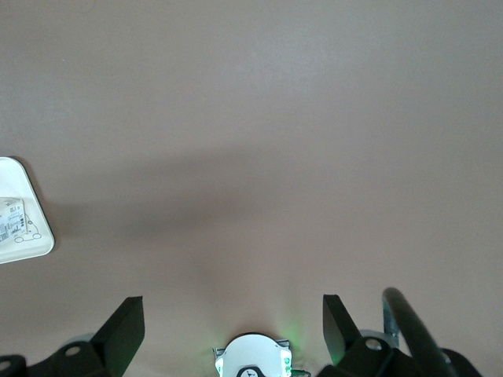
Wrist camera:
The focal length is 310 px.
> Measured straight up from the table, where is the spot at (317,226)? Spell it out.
zero centimetres
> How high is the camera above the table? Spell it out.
sixty-one centimetres
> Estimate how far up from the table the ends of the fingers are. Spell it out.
forty-six centimetres
